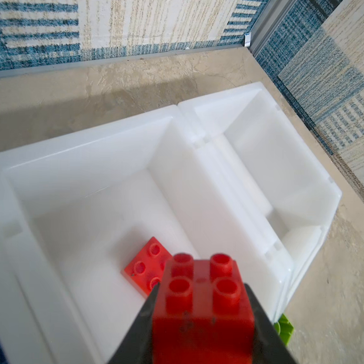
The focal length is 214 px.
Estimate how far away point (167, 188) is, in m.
0.203
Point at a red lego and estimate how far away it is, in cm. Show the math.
Location: (204, 317)
Edge pixels: (154, 311), (252, 311)
Size in the image = 252 - 154 = 98 px
True size ~ 3.2 cm
Depth = focal length * true size / size in the image = 214 * 3.2 / 98 = 7.0 cm
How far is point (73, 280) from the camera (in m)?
0.152
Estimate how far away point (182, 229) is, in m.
0.207
